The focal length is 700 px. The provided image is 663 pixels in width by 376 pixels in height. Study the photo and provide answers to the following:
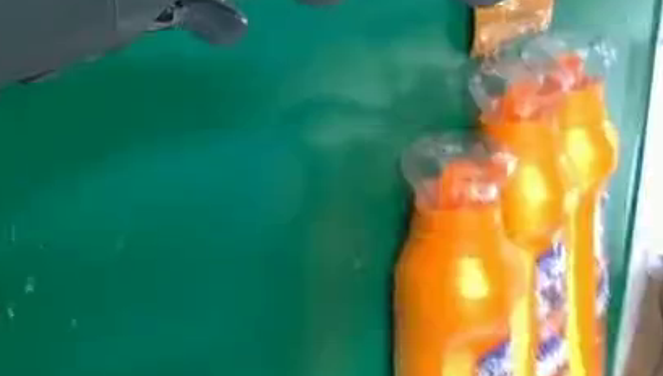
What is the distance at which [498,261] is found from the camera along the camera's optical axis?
0.379 m

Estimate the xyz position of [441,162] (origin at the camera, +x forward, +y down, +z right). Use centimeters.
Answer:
(36.8, -1.3, 5.8)

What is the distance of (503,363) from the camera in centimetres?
41.5

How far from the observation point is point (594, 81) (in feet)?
1.592

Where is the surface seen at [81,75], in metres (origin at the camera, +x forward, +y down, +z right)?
(0.221, -0.036, -0.079)

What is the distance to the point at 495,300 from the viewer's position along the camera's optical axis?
0.378m

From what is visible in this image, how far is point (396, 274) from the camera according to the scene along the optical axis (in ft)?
1.272

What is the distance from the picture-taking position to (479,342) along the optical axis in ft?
1.259

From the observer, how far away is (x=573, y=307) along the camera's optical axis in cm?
52.1

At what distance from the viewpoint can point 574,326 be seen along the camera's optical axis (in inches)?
20.93

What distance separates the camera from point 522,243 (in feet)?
1.411
